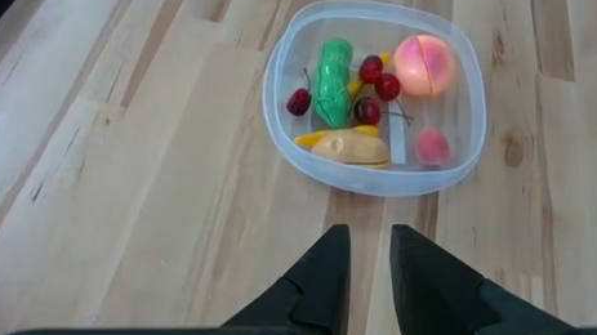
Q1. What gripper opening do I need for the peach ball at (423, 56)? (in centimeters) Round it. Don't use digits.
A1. five centimetres

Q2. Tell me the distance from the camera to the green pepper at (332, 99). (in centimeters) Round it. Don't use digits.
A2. thirty-three centimetres

